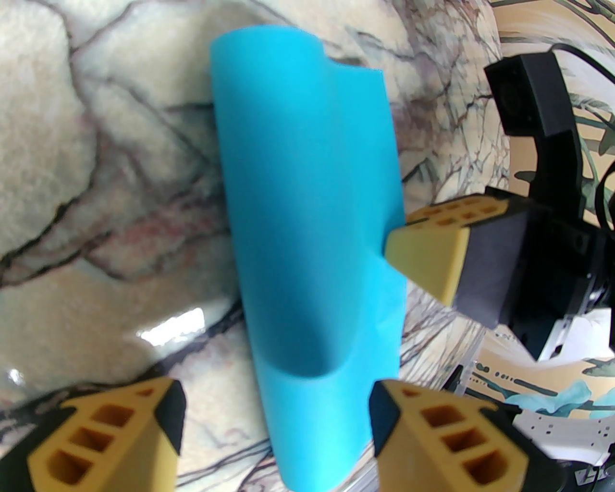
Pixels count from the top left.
Between the point at 499,275 and the point at 410,320, the one that comes first in depth is the point at 499,275.
Depth comparison of the point at 168,372 and the point at 401,467: the farther is the point at 168,372.
The distance of the point at 358,15 from the point at 157,371 is about 17.6 centimeters.
The camera is separated from the point at 39,182 by 6.2 centimeters.
The scene depth at the point at 157,371 is 9.5 centimeters.
